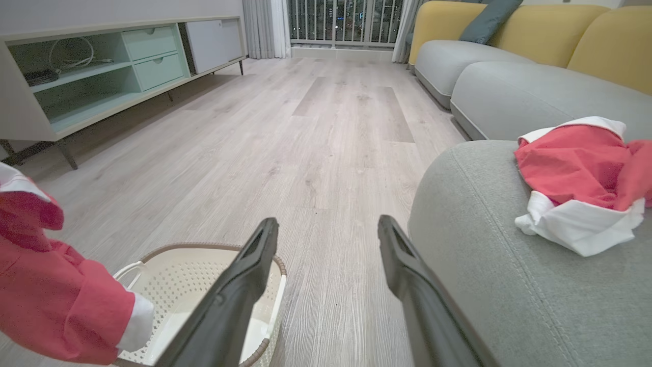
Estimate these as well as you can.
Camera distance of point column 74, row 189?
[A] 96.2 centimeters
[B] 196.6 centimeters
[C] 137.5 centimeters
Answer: [A] 96.2 centimeters
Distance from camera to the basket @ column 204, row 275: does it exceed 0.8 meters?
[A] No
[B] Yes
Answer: [A] No
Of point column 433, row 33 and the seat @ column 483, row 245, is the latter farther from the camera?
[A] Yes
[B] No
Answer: [B] No
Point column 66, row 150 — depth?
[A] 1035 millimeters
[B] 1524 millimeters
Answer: [A] 1035 millimeters
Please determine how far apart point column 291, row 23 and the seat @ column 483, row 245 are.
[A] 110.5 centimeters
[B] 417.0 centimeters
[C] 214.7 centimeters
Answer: [B] 417.0 centimeters
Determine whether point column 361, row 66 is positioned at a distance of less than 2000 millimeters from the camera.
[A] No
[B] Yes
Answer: [A] No
